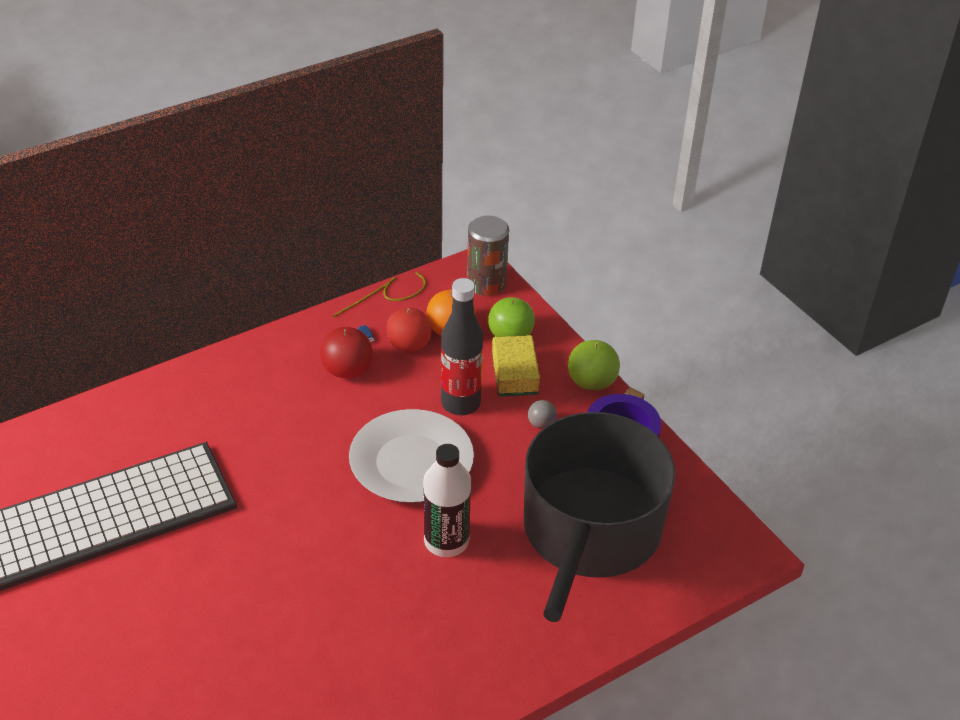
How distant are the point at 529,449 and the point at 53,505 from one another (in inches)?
25.89

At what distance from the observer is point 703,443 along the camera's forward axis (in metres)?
2.953

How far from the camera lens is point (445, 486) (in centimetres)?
170.3

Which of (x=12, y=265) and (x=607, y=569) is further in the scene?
(x=12, y=265)

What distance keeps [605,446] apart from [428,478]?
0.960 ft

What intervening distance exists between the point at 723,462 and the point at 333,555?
1.341 m

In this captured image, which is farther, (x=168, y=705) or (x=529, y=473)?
(x=529, y=473)

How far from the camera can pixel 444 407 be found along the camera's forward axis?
1991 mm

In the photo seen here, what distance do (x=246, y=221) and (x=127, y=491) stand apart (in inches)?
21.71

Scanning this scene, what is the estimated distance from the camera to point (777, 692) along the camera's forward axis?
2.497 meters

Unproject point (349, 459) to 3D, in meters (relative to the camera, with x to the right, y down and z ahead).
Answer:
(-0.186, 0.142, 1.892)

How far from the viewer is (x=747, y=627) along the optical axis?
260.1 cm

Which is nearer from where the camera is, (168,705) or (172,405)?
(168,705)

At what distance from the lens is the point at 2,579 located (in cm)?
173.1

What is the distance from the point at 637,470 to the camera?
6.149 ft

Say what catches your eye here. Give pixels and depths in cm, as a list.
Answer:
- keyboard (110, 513): 181.5 cm

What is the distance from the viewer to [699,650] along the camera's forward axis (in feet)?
8.398

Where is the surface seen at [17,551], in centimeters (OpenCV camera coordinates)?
(-61.4, 25.4, 176.1)
